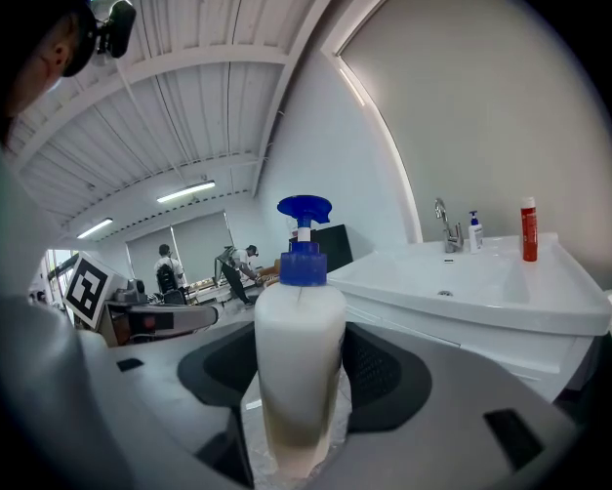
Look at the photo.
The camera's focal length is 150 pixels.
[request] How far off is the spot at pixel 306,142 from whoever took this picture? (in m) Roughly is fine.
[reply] 1.41 m.
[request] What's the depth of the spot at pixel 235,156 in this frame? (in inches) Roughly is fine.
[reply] 96 in.
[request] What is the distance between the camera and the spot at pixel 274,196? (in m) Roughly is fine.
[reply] 2.77 m.
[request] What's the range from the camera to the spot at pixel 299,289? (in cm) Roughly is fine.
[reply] 8 cm.
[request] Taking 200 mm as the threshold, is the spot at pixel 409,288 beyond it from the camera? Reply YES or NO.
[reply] YES.
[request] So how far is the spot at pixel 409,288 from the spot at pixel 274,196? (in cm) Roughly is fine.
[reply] 277 cm.
